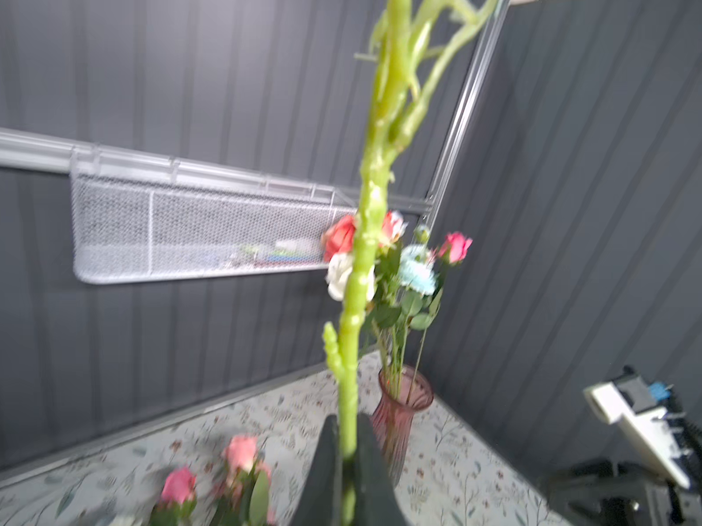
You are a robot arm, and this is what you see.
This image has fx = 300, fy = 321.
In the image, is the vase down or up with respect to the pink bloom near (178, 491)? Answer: Up.
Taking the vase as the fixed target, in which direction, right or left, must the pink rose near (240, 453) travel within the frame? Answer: Right.
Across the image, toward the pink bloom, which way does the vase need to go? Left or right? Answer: Left.
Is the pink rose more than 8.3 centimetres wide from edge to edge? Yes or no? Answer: No.
